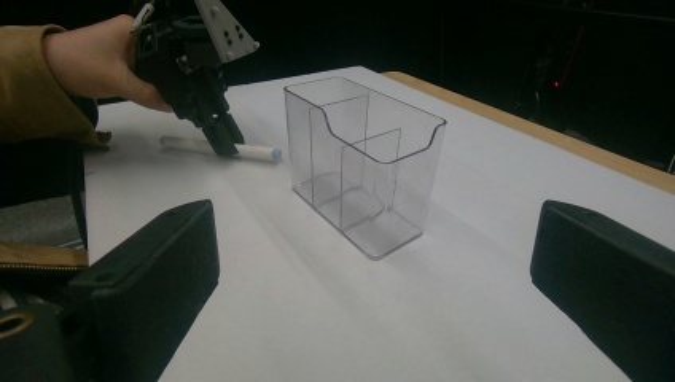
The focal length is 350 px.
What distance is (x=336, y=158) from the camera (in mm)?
255

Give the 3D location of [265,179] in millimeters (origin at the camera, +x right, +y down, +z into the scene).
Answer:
(-75, -12, 360)

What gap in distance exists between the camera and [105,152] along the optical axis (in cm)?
39.2

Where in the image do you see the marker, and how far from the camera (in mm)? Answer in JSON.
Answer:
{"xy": [241, 147], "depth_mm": 388}

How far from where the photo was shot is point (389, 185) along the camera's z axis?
8.90 inches

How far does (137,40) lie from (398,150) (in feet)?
0.810

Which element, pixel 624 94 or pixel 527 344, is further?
pixel 624 94

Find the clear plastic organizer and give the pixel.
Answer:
(362, 164)

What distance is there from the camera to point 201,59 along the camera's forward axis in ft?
1.012

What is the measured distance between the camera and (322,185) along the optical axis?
287 mm

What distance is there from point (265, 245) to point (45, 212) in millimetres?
1621

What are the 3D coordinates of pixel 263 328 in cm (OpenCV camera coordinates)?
(-4.6, 8.6, 21.5)

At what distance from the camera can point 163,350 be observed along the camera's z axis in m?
0.065

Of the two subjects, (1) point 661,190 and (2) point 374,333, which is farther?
(1) point 661,190

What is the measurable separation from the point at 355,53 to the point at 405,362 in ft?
3.490

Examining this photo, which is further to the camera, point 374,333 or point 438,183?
point 438,183

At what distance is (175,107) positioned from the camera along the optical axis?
0.329 meters

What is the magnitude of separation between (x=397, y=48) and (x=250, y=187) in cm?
105.4

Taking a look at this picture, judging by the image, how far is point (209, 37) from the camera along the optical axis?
0.947ft
